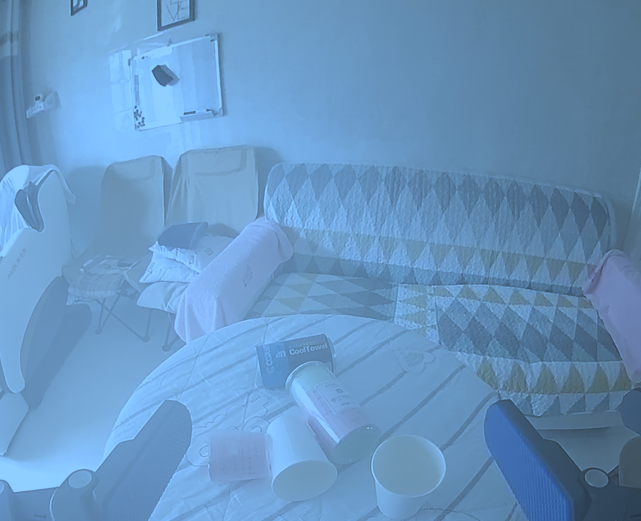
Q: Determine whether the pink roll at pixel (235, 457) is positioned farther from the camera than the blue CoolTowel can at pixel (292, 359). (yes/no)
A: no
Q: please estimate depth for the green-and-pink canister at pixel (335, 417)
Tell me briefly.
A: Approximately 15.1 in.
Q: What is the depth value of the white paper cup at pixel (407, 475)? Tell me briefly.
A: The depth is 11.4 in.
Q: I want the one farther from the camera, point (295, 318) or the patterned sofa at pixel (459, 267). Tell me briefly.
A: The farther one is the patterned sofa at pixel (459, 267).
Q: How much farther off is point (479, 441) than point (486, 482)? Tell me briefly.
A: Point (479, 441) is 2.2 in farther back.
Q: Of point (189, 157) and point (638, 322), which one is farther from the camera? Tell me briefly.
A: Point (189, 157), it's more distant.
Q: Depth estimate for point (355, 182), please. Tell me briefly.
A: 59.1 in.
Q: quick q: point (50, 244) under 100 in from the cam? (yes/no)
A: yes
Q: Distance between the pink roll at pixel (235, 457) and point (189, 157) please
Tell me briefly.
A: The distance is about 66.8 in.
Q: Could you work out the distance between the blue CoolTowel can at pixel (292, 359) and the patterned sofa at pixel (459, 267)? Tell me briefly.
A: Just about 43.8 in.
